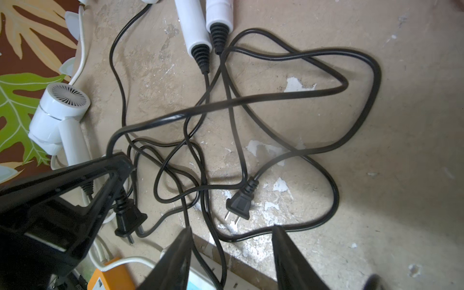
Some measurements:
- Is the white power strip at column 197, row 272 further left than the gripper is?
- yes
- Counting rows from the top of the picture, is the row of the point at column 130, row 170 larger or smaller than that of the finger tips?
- smaller
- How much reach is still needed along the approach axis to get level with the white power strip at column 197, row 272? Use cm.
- 3.6 centimeters
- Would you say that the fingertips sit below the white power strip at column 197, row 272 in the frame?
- no
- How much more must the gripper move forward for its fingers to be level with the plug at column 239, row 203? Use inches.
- 2.7 inches
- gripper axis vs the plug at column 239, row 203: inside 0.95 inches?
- no
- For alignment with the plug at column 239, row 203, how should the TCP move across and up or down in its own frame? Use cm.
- right 0.8 centimeters / down 4.5 centimeters
